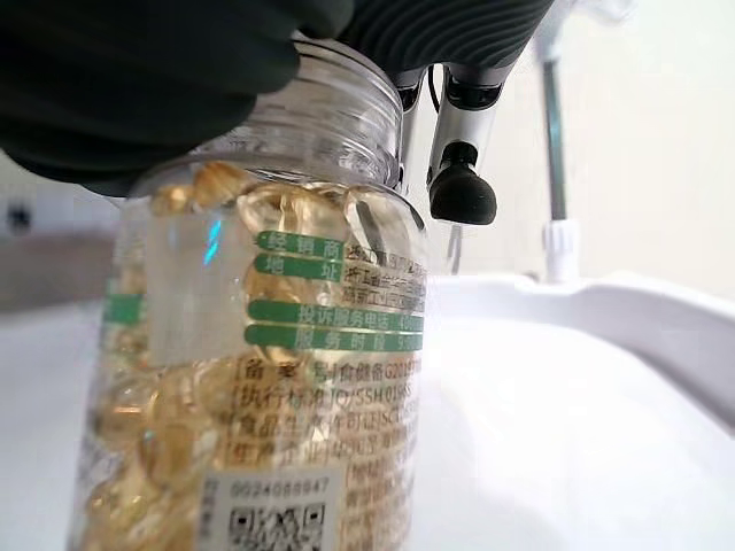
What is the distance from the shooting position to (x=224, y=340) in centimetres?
6.4

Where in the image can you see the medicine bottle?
(254,389)

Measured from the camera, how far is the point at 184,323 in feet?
0.212
